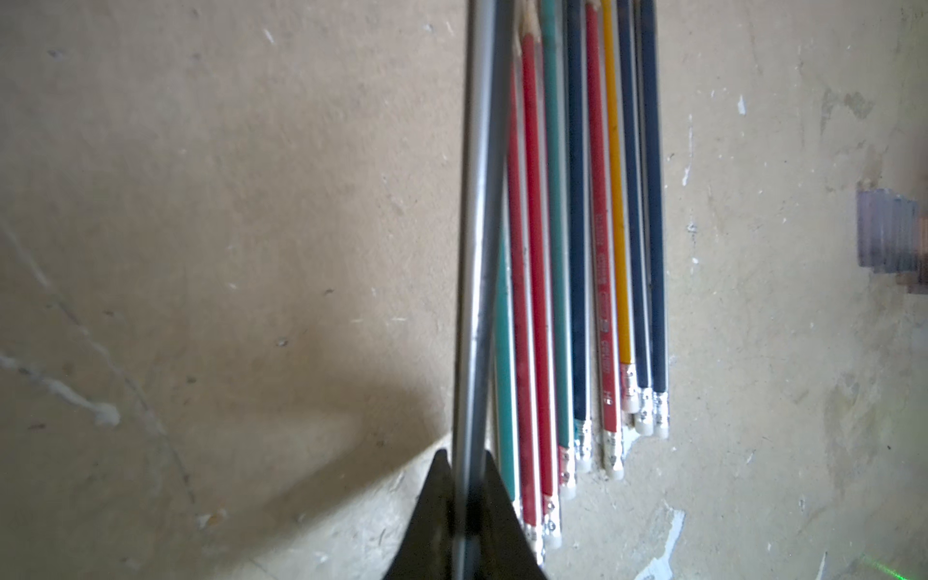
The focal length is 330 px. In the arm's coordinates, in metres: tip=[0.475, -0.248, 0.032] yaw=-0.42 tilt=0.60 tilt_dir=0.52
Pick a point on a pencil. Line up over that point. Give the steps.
Pencil: at (604, 264)
Spot straight below the gripper: (445, 448)
Gap right in the picture ~ 0.064 m
Gap up in the picture ~ 0.058 m
Picture right, in the arm's axes = (cos(yaw), sin(yaw)) = (cos(-0.42), sin(-0.42)) = (0.913, -0.408)
Picture up, in the arm's axes = (-sin(yaw), cos(yaw)) = (0.408, 0.913)
Move = gap right * picture right + gap up * picture up = 0.064 * (0.913, -0.408) + 0.058 * (0.408, 0.913) = (0.082, 0.027) m
Target = tip + move = (0.475, -0.248) + (0.082, 0.027) = (0.557, -0.221) m
Distance to move = sqrt(0.082**2 + 0.027**2) = 0.086 m
Already lined up (within 0.02 m)? 0.086 >= 0.02, so no
